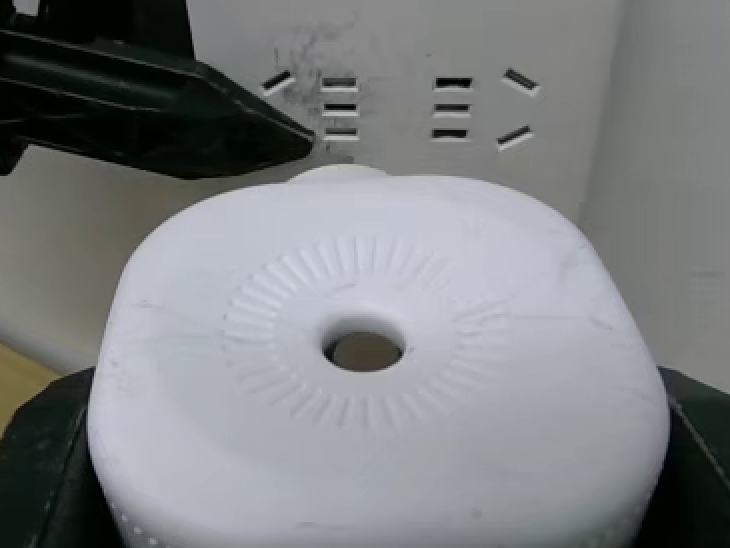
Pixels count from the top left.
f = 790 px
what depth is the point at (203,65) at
About 17.4cm from the camera.
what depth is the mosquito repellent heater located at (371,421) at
About 7.1cm from the camera.
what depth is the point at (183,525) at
About 6.4cm from the camera.
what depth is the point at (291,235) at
About 9.3cm from the camera.
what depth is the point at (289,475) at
About 6.6cm from the camera.
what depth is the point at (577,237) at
About 9.3cm from the camera.
